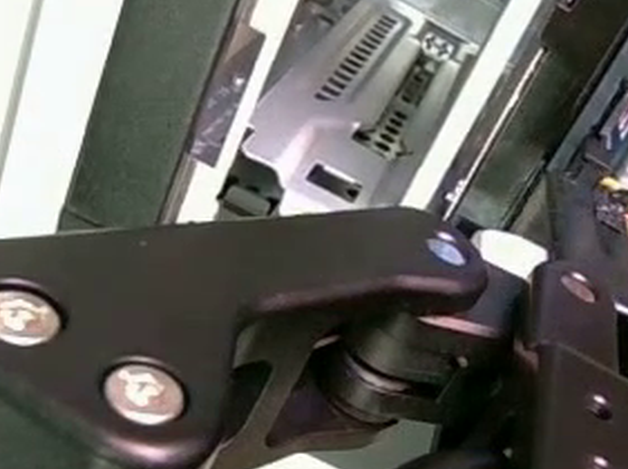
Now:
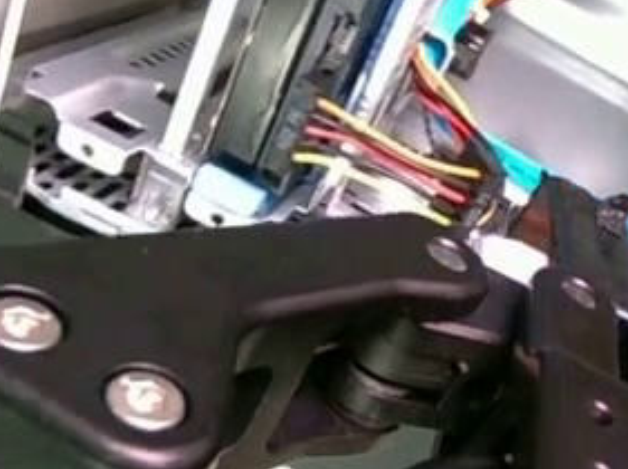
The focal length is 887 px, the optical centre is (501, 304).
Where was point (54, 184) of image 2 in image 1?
hidden
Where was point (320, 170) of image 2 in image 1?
hidden
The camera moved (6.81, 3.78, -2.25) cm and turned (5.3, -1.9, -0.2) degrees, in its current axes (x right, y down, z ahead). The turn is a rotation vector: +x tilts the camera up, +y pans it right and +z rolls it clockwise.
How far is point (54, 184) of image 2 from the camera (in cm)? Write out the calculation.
Match in image 1: hidden, so can't triangulate
Depth by eye ~ 21.6 cm
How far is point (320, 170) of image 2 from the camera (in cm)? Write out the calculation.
Match in image 1: hidden, so can't triangulate
Depth by eye ~ 22.7 cm
